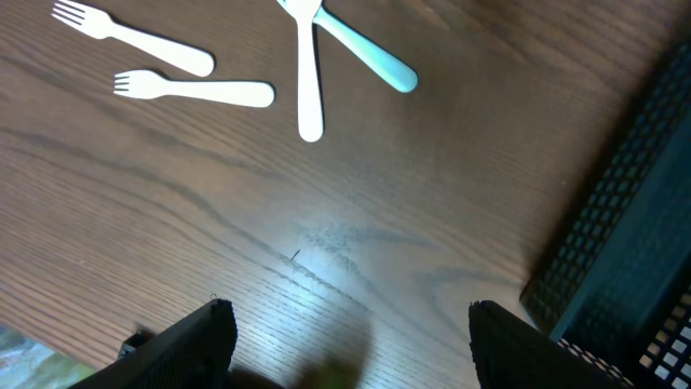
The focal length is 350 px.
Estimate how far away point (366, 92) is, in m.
0.32
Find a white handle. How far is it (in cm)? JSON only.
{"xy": [186, 57], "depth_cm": 33.0}
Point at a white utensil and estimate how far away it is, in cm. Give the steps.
Pixel: (140, 84)
Endpoints: (114, 82), (275, 94)
Span in the image = sqrt((275 - 114)^2 + (94 - 82)^2) = 161 px
True span ≈ 16.1 cm
Depth = focal length * true span / span in the image = 350 * 16.1 / 161 = 35.0 cm
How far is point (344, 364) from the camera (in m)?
0.34
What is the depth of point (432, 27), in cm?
31.0
